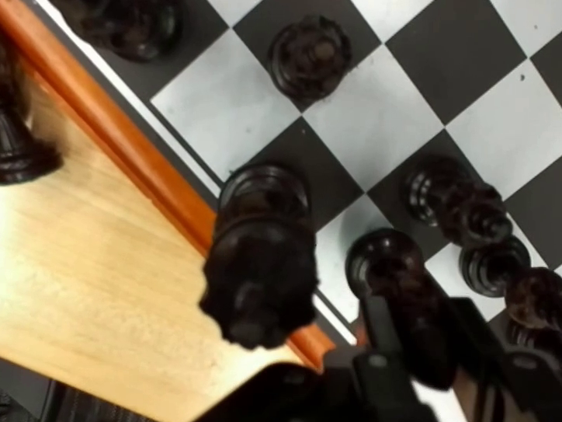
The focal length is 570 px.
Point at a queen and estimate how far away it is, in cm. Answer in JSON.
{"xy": [260, 279], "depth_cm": 12.0}
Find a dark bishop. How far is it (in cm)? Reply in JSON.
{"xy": [411, 291], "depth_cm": 17.9}
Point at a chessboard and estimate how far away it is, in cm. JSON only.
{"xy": [513, 136], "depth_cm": 22.5}
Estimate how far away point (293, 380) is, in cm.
11.6
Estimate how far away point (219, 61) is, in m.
0.210
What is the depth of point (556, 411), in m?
0.101
